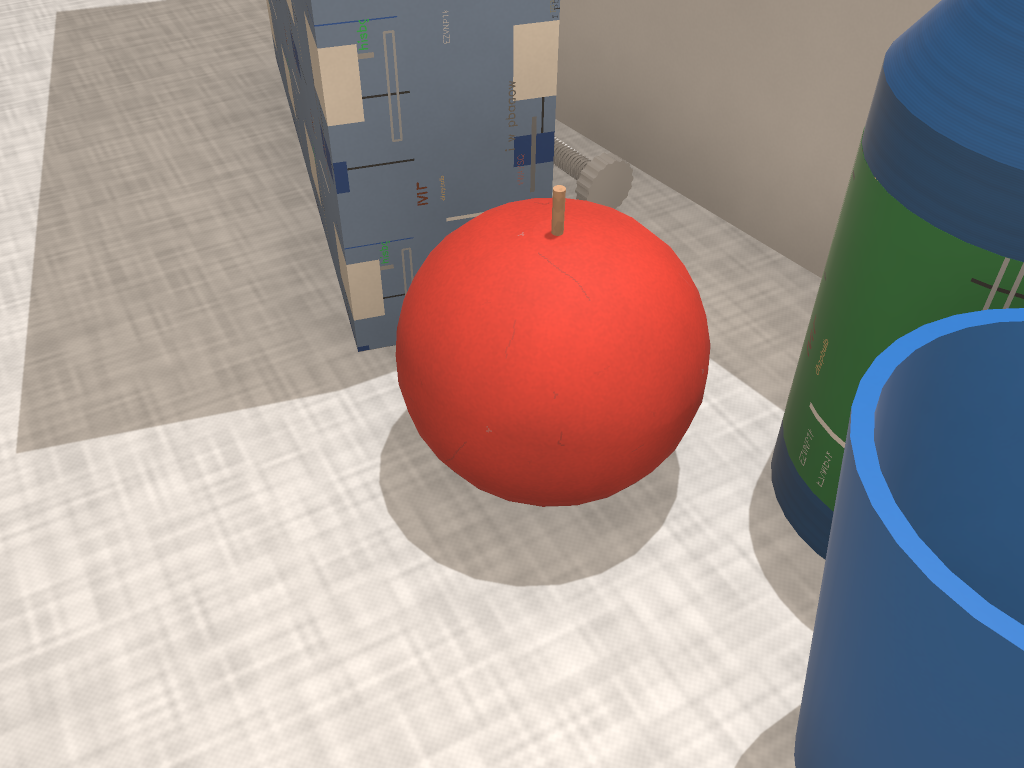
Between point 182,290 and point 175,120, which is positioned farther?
point 175,120

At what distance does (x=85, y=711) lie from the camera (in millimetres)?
189

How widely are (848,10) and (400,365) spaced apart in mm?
146

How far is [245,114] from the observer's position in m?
0.36

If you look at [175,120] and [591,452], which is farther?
[175,120]

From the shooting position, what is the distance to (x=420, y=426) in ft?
0.68

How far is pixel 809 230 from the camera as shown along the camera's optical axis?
0.940ft

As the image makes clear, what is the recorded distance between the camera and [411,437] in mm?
242

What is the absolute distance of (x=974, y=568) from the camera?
0.17m

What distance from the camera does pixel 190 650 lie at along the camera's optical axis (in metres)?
0.20

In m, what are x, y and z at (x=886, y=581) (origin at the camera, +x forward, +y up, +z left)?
(0.120, -0.024, -0.046)

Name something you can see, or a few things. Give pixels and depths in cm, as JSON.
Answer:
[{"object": "bolt", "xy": [595, 175], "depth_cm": 30.1}]

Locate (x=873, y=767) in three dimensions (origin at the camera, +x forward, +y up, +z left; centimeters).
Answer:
(14.4, -5.6, -5.3)

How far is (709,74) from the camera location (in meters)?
0.29

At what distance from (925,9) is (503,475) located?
14.9cm

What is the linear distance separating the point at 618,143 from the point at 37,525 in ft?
0.72

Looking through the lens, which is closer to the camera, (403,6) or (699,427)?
(403,6)
